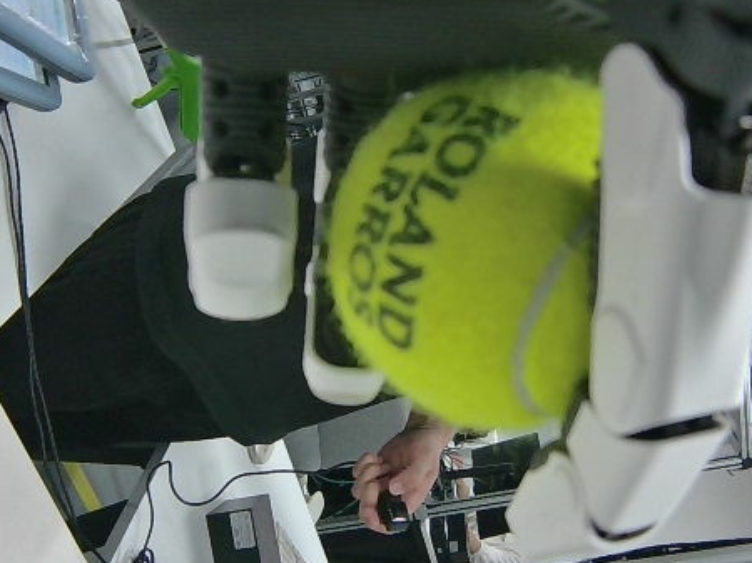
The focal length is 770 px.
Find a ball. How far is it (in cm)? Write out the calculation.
Position in the image: (463, 219)
Opposite edges: (455, 422), (468, 75)
Size in the image = √((468 − 455)² + (422 − 75)²) = 347 px
Physical size ≈ 4.8 cm
Depth = focal length × physical size ÷ size in the image = 770 × 4.8 ÷ 347 = 10.7 cm
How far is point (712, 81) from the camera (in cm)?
7.1
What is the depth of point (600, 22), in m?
0.088
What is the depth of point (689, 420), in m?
0.090
